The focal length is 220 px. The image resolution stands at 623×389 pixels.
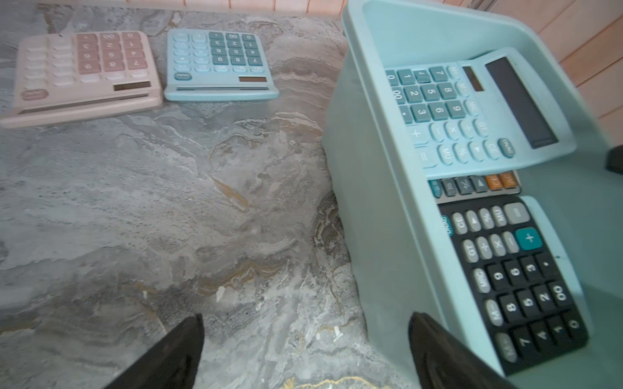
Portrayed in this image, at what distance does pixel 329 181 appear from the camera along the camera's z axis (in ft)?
0.882

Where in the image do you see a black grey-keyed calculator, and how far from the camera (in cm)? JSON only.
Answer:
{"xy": [516, 282], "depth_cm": 16.4}

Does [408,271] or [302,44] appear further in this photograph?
[302,44]

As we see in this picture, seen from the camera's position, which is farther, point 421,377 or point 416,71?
point 416,71

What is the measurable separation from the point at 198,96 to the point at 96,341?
21.7 cm

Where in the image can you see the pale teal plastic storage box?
(371, 202)

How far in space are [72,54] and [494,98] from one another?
1.387ft

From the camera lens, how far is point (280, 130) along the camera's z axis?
0.279 m

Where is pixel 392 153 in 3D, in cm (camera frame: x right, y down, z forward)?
(5.2, -2.6, 13.2)

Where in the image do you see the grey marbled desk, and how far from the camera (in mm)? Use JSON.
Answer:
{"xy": [152, 202], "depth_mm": 216}

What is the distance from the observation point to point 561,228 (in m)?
0.195

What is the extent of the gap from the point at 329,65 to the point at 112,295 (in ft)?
1.225

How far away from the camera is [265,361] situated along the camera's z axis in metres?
0.192

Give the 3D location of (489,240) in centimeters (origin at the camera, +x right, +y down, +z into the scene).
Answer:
(14.6, 3.1, 17.3)

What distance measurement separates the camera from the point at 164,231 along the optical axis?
20.9 cm

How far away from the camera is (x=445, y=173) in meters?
0.171

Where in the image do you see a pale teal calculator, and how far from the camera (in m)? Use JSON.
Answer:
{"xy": [471, 111], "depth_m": 0.189}

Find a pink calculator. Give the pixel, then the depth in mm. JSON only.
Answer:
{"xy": [84, 70], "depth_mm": 223}

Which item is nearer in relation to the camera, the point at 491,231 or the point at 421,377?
the point at 421,377

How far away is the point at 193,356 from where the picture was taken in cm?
9.2

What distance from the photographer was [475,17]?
18.5 cm

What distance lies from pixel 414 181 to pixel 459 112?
11.3 centimetres
